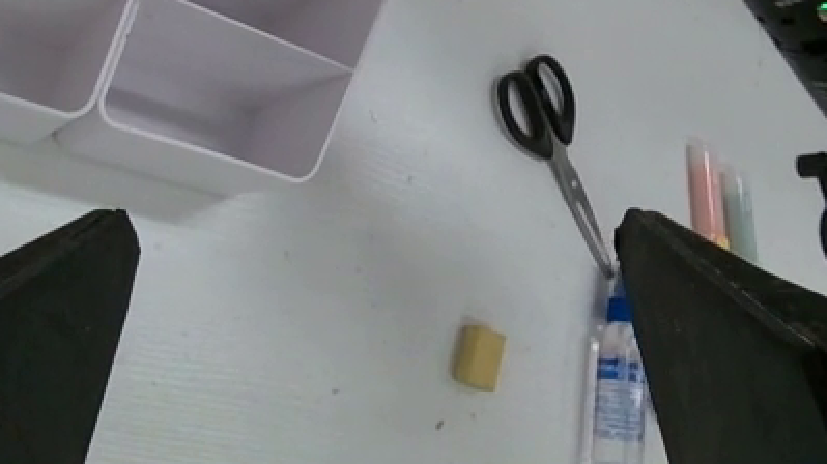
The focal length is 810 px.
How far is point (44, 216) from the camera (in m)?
0.344
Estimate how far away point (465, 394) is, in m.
0.460
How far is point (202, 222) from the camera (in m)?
0.385
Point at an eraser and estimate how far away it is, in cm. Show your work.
Location: (477, 363)
Edge pixels: (473, 388), (485, 327)
Apparent size = √((485 - 473)² + (388 - 327)²) = 62 px
Real size ≈ 3.4 cm
Distance from the camera = focal length · real size / apparent size = 810 · 3.4 / 62 = 44.4 cm
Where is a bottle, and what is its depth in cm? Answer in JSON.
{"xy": [620, 380], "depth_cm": 50.8}
